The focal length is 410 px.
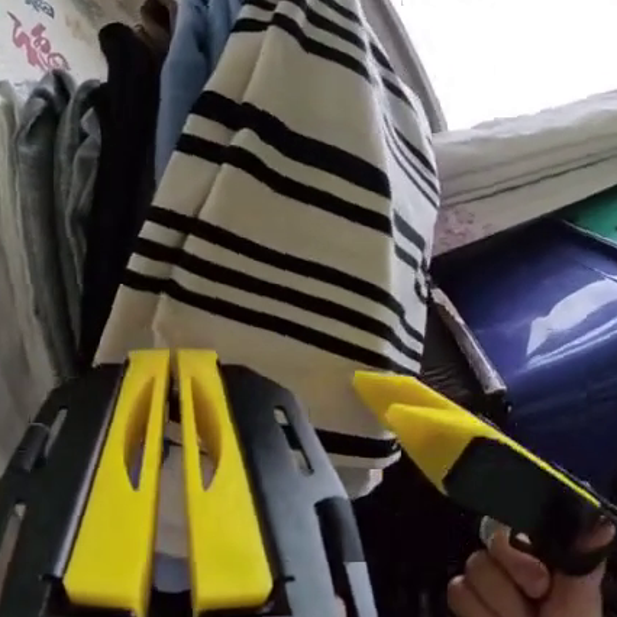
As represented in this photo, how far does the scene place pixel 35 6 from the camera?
1.365ft

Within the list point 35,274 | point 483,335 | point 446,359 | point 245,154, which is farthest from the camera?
point 483,335

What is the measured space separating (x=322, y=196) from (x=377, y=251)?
1.57 inches

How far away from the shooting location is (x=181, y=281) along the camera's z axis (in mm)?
176

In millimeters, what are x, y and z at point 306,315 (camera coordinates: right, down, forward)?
(-1, 3, 196)

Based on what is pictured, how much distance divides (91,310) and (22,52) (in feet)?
1.335

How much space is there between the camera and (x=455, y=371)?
0.493m

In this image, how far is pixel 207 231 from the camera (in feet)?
0.581

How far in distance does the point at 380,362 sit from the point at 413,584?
0.588 m

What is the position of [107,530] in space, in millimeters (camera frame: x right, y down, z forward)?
(-34, 40, 59)

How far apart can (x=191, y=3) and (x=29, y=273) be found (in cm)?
19.8

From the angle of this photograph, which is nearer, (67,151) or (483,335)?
(67,151)

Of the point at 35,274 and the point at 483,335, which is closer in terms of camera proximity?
the point at 35,274

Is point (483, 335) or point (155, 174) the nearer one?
point (155, 174)

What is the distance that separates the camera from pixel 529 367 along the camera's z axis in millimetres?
548

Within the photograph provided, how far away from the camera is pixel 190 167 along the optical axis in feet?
0.574

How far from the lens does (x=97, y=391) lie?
0.291 feet

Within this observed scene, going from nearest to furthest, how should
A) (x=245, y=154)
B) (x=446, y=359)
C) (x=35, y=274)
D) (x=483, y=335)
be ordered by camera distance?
(x=245, y=154)
(x=35, y=274)
(x=446, y=359)
(x=483, y=335)

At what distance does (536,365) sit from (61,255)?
586 mm

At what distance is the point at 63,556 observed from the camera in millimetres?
52

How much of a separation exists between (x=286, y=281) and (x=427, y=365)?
390mm

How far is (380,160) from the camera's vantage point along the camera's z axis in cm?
21.0

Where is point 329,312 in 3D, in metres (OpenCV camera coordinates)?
(0.010, 0.002, 0.201)
